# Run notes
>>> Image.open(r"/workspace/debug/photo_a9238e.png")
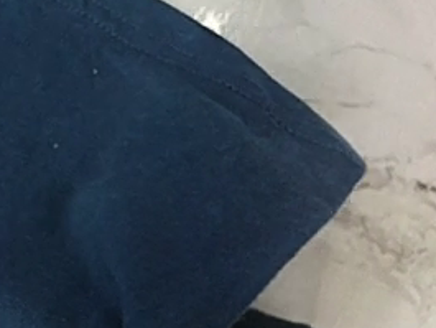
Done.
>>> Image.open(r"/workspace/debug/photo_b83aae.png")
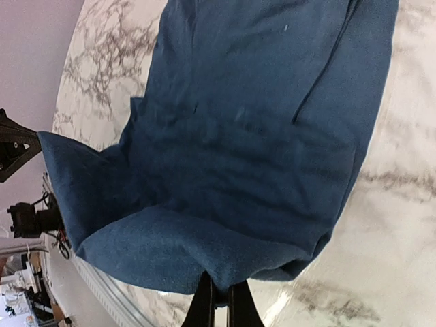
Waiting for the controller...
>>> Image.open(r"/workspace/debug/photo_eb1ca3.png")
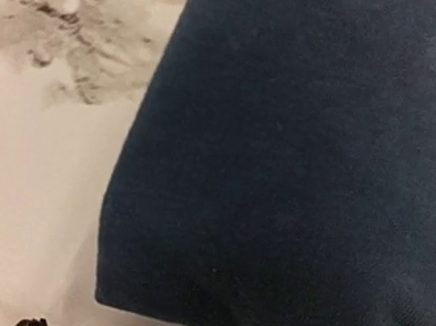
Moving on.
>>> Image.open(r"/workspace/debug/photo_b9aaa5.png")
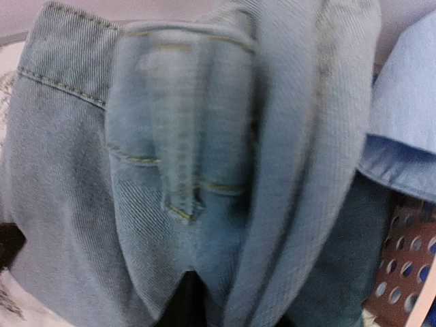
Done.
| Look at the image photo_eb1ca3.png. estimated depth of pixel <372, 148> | 3 in. |
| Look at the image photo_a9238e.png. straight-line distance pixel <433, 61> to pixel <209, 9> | 3 in. |
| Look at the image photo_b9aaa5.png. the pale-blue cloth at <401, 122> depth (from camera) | 3 in. |
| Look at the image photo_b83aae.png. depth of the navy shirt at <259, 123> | 8 in. |
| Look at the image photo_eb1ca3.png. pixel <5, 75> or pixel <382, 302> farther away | Pixel <5, 75>. |
